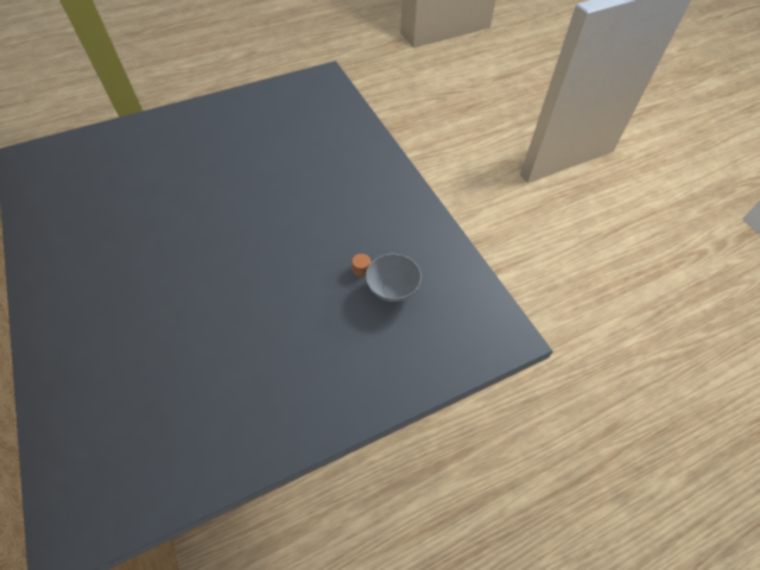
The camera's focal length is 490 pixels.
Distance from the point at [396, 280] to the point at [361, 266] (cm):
7.3
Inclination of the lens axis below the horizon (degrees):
56
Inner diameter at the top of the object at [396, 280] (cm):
9.8
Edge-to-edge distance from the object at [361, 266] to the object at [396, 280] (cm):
1.2
